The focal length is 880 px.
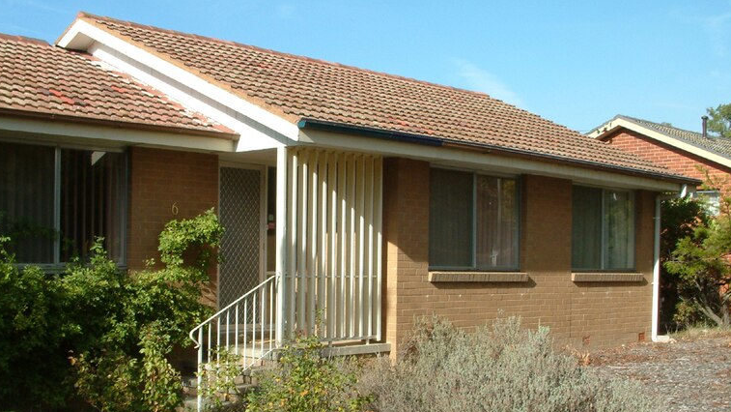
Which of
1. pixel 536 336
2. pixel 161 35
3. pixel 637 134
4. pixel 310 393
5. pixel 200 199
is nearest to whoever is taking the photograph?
pixel 310 393

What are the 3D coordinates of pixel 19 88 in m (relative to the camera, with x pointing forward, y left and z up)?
(9.35, 3.70, 1.25)

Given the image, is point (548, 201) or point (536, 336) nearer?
point (536, 336)

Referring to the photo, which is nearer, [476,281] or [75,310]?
[75,310]

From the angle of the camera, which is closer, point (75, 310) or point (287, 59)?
point (75, 310)

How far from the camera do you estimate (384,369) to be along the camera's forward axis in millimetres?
8407

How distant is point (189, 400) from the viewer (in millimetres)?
8905

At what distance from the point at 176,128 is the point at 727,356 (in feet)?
27.8

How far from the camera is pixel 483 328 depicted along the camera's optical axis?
11.4 metres

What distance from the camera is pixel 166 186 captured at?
9986mm

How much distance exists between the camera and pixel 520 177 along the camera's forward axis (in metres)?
12.7

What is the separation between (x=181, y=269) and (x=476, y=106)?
685 cm

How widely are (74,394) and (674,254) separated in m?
11.7

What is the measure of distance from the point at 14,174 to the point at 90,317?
1.76 metres

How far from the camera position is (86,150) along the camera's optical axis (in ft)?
31.1

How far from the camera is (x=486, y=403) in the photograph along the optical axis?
680cm

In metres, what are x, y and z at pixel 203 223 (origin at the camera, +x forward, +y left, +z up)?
(9.78, 1.81, -0.20)

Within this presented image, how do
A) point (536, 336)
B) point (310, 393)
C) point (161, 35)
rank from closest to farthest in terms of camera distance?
point (310, 393)
point (536, 336)
point (161, 35)

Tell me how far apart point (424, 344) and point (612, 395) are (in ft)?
11.0

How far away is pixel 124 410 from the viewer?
7.50m

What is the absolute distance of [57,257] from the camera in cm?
919

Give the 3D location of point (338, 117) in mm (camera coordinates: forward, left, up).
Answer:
(10025, 309, 1009)

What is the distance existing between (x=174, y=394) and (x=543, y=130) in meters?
8.74
